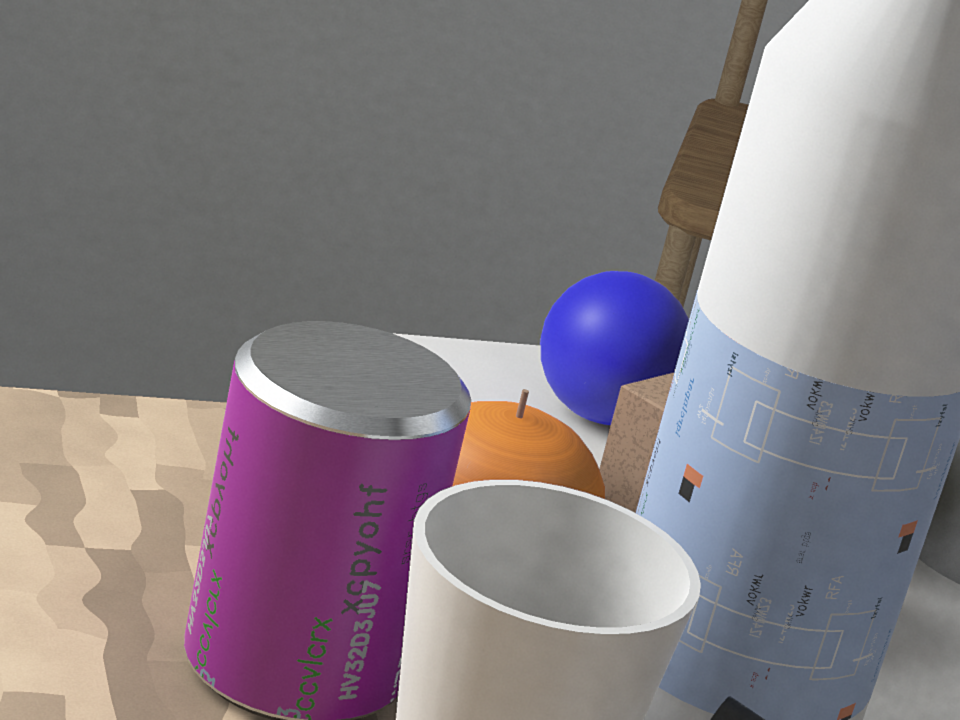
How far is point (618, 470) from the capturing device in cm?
76.1

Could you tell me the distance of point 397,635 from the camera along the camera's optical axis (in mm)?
651

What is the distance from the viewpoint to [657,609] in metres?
0.59

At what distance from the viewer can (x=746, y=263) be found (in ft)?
1.95

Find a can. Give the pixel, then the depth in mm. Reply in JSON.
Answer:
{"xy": [319, 517], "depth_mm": 619}

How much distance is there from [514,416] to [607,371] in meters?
0.15

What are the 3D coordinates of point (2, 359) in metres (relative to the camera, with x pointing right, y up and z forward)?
(-0.553, 0.001, 2.406)

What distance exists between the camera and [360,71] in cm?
375.6

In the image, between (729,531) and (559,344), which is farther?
(559,344)

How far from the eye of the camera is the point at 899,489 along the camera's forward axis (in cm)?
60.6

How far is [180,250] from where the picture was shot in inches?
110.88

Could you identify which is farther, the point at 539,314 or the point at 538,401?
the point at 539,314

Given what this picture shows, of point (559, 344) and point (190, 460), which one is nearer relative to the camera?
point (190, 460)

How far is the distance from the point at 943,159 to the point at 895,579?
5.42 inches

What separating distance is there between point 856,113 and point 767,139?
32 mm

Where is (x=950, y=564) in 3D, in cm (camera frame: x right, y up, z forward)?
(19.0, -8.3, 83.9)

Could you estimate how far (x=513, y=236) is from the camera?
3.14 m

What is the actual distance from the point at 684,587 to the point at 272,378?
138 mm
